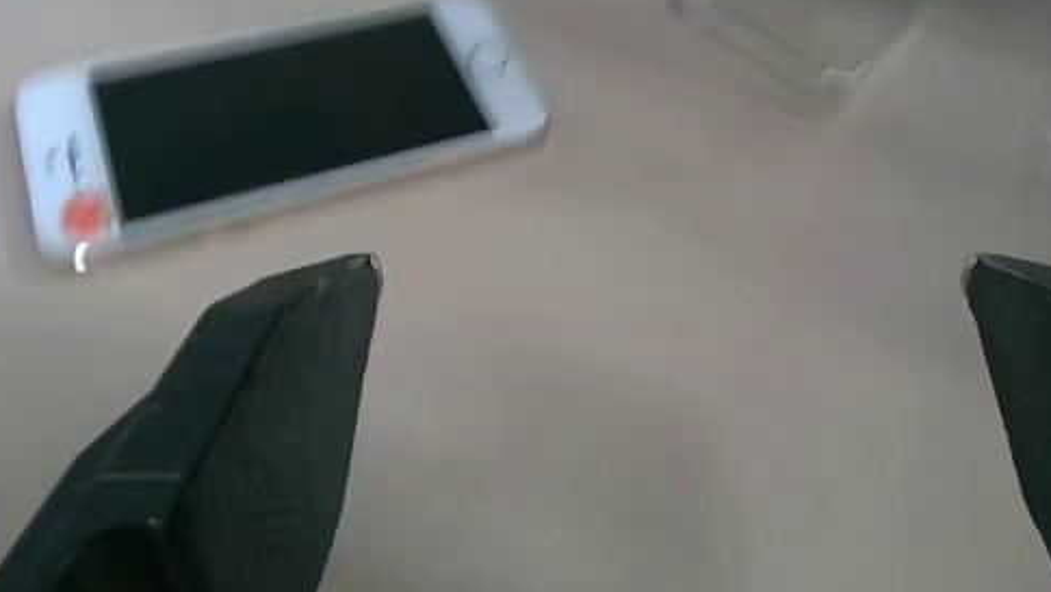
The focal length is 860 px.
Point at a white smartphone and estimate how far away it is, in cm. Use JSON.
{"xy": [154, 148], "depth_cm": 19.3}
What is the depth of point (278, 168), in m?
0.196
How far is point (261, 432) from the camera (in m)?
0.069
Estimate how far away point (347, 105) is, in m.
0.210
